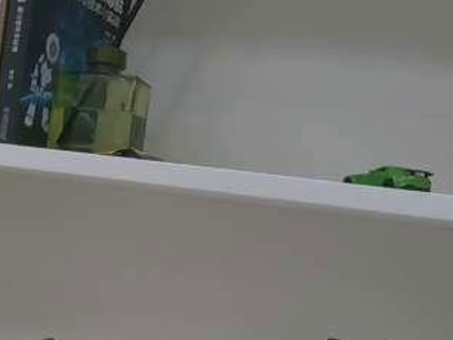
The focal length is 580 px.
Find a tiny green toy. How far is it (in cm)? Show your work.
Position in the image: (378, 175)
Opposite edges: (359, 173), (430, 181)
Size in the image = sqrt((430 - 359)^2 + (181 - 173)^2) = 71 px
Actual size: about 5.8 cm
Depth = focal length * actual size / size in the image = 580 * 5.8 / 71 = 47.4 cm
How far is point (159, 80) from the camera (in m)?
0.697
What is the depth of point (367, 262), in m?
0.648
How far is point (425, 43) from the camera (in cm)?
63.7
